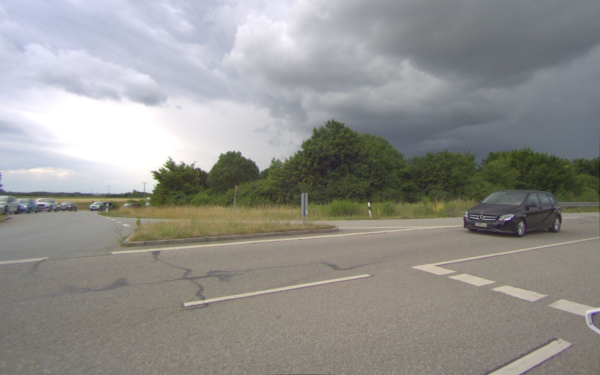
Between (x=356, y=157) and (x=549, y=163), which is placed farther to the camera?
(x=549, y=163)

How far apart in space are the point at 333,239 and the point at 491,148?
42614mm

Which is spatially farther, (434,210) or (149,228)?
(434,210)

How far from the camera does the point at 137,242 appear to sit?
25.7ft

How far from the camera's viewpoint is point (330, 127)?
33.7 metres

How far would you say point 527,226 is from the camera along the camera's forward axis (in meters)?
11.2

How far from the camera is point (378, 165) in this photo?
3186 cm

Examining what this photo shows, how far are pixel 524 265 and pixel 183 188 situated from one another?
3730 centimetres

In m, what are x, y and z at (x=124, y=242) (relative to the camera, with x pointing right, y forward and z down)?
(-4.47, 7.74, 1.26)

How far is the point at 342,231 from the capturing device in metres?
10.3

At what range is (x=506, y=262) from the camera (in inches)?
251

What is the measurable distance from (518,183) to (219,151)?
38.5 meters

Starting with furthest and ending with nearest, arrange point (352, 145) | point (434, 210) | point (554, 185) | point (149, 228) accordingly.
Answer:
1. point (554, 185)
2. point (352, 145)
3. point (434, 210)
4. point (149, 228)

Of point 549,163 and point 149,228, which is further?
point 549,163

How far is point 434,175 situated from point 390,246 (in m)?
26.2

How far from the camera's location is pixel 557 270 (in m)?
5.78

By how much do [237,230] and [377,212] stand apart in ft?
39.5

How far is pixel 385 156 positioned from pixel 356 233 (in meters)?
23.2

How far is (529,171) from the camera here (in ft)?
116

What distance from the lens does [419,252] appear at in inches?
286

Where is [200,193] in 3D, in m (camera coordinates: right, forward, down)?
(-12.20, 36.72, 0.43)

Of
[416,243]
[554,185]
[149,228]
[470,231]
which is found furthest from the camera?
[554,185]

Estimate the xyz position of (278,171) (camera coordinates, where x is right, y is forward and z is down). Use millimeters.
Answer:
(-2600, 33388, -1868)
